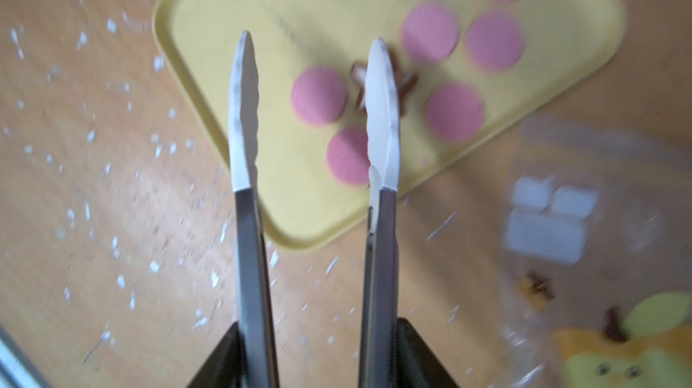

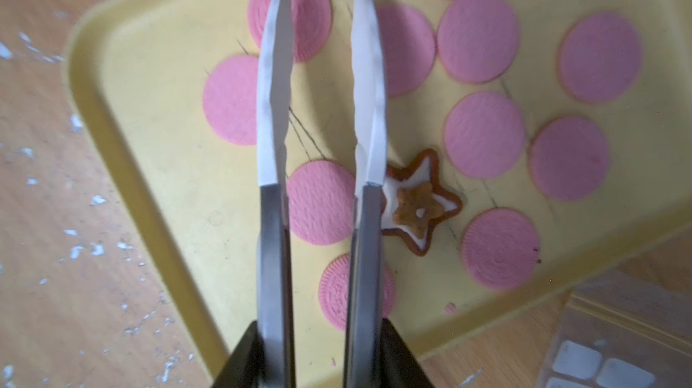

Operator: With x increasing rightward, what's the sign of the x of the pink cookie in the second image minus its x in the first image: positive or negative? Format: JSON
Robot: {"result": "positive"}
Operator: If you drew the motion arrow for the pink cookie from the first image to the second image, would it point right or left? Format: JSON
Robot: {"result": "right"}
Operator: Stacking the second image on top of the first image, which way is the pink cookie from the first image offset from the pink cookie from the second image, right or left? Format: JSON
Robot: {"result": "left"}
